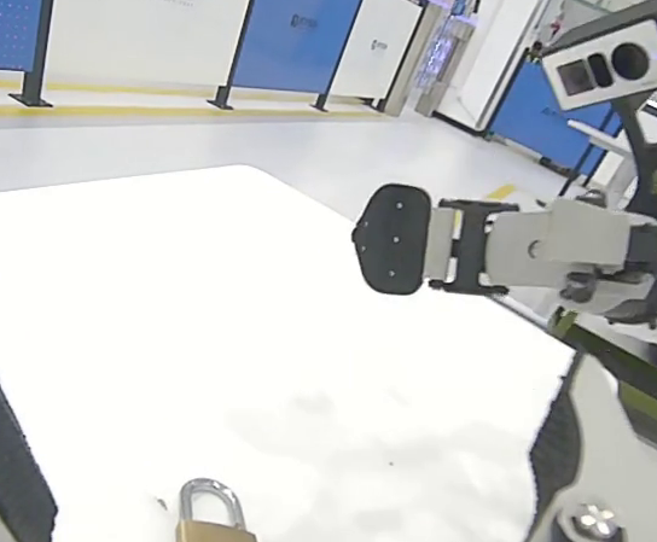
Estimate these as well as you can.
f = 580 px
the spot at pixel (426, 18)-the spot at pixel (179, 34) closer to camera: The spot at pixel (179, 34)
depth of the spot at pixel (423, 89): 6.1 metres
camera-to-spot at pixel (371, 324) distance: 0.6 metres
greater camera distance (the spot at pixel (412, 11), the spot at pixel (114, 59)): The spot at pixel (412, 11)
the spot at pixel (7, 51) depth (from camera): 2.4 metres
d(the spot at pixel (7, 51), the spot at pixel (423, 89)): 4.4 metres
